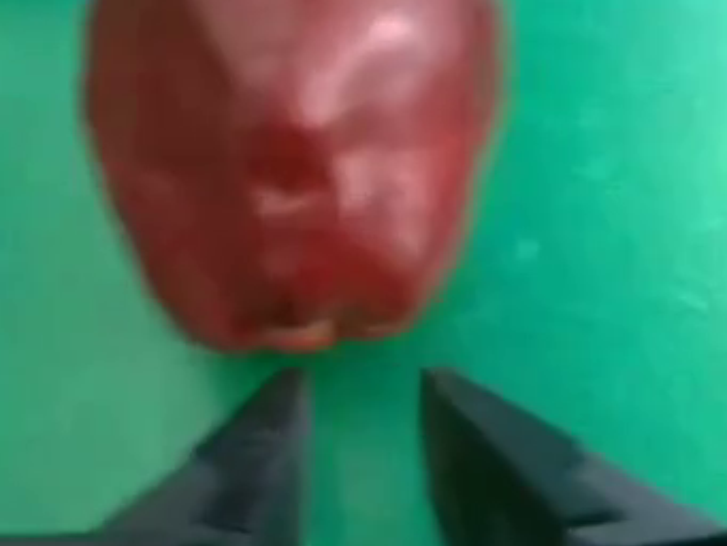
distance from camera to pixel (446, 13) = 103 mm.
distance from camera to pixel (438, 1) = 102 mm.
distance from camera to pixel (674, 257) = 151 mm.
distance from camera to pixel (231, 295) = 106 mm.
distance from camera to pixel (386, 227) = 103 mm.
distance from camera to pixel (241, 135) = 94 mm.
